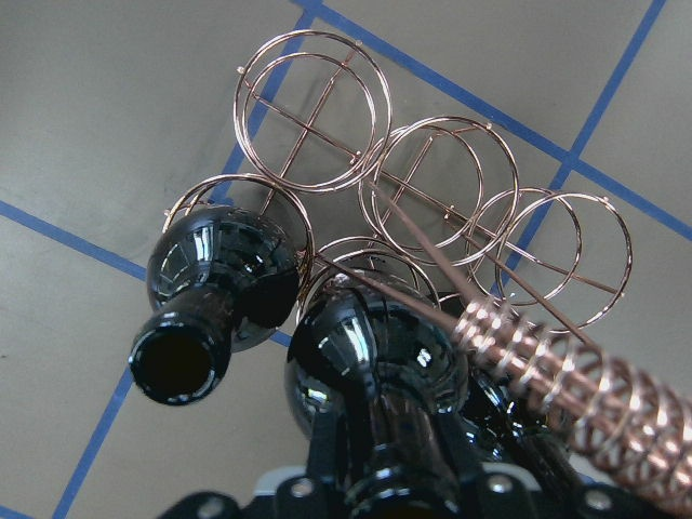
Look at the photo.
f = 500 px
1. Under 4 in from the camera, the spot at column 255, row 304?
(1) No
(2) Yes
1
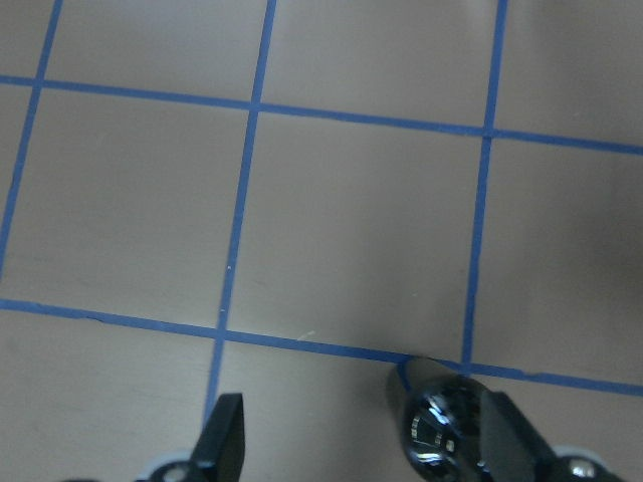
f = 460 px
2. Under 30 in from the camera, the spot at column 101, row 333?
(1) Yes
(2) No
1
